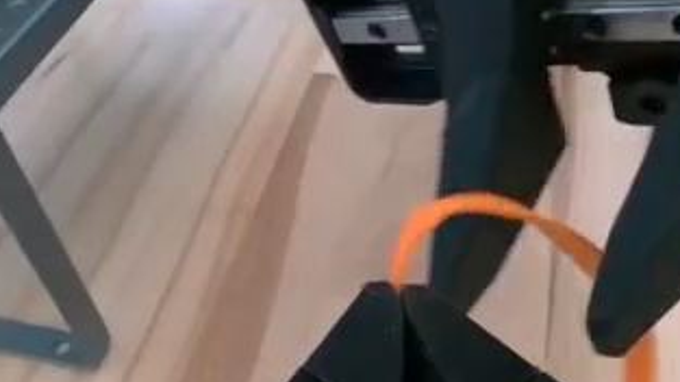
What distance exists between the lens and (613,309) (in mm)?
110

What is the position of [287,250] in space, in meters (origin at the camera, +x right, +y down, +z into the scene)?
(-0.024, 0.027, 0.322)

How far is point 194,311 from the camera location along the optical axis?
30.3cm

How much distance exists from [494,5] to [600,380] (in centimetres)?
17.5

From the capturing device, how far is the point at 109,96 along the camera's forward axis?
0.412m

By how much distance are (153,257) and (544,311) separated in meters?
0.176

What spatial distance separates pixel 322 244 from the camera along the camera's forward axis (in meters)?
0.323

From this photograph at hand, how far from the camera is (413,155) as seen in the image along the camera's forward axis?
1.176 feet

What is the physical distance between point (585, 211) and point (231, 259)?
6.47 inches

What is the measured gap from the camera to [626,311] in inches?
4.36

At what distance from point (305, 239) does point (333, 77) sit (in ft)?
0.398

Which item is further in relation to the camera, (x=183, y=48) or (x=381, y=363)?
(x=183, y=48)

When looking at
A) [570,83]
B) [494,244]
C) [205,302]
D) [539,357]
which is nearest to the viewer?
[494,244]

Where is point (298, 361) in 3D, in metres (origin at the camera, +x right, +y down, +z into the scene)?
(-0.017, 0.068, 0.282)

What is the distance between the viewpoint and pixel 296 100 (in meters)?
0.395

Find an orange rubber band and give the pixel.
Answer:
[513,215]

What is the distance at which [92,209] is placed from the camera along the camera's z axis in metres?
0.351

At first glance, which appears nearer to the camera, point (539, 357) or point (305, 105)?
point (539, 357)
